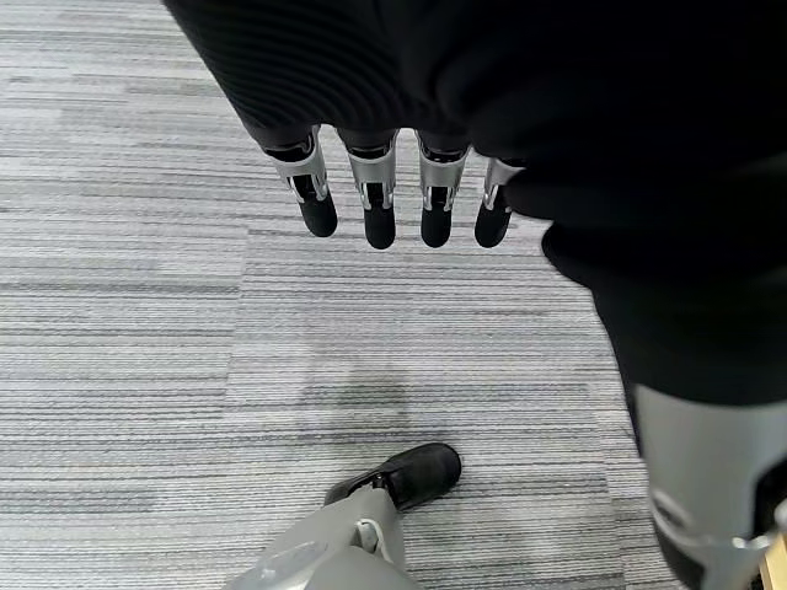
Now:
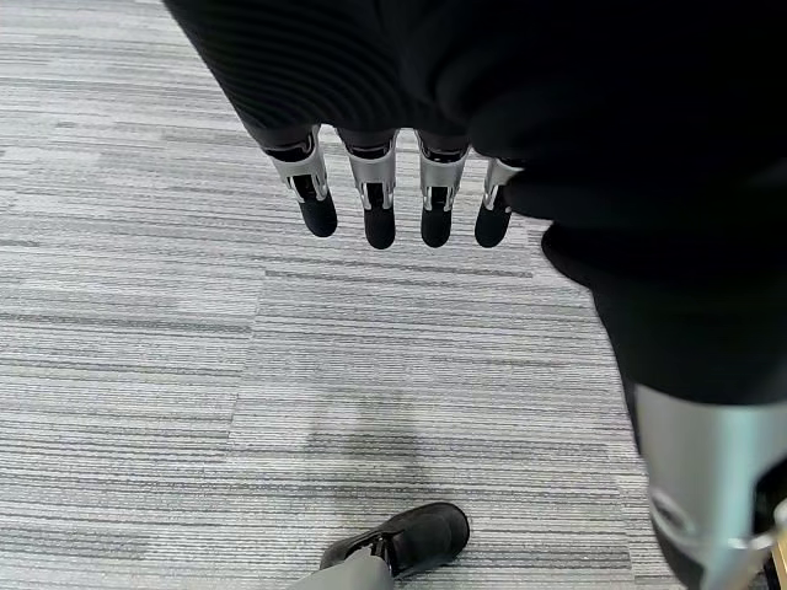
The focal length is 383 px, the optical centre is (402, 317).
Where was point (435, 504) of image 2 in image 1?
[429, 445]
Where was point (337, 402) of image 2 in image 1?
[330, 356]
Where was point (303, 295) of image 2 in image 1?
[289, 253]
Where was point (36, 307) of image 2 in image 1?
[12, 275]
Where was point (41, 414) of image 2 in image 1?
[32, 382]
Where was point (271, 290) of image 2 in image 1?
[256, 249]
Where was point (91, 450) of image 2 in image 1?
[88, 413]
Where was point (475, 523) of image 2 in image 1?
[466, 459]
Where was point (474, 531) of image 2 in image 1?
[465, 467]
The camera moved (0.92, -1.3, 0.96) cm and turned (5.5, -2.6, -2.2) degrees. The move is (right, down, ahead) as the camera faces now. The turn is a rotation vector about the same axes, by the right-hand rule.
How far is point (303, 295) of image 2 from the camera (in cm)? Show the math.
Match in image 1: (289, 253)
Lens distortion: small
Corrected for the turn = (289, 253) rotated by (-5.5, 2.6, 2.2) degrees = (311, 287)
Disparity in x = 311 - 303 = 8 px, too small to triangulate
Depth ~ 60.7 cm
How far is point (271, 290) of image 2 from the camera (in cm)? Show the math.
Match in image 1: (256, 249)
Lens distortion: small
Corrected for the turn = (256, 249) rotated by (-5.5, 2.6, 2.2) degrees = (279, 282)
Disparity in x = 279 - 271 = 8 px, too small to triangulate
Depth ~ 60.6 cm
